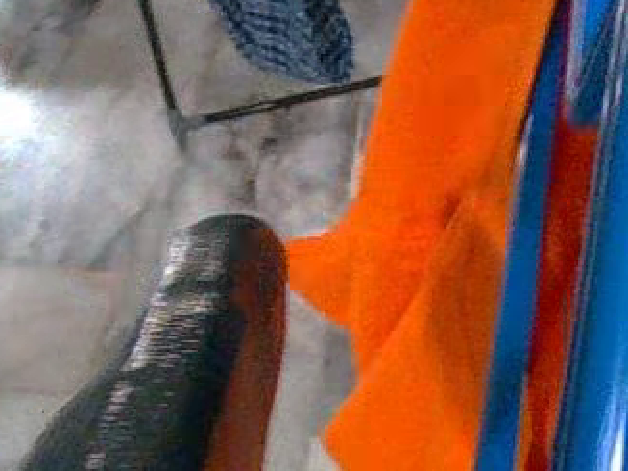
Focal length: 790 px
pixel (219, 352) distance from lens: 7.1 cm
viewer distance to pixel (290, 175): 127.6 cm
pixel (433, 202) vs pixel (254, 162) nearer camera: Pixel (433, 202)
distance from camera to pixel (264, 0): 79.7 cm
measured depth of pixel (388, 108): 19.7 cm
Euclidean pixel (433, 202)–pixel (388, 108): 2.8 cm
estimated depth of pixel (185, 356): 6.9 cm
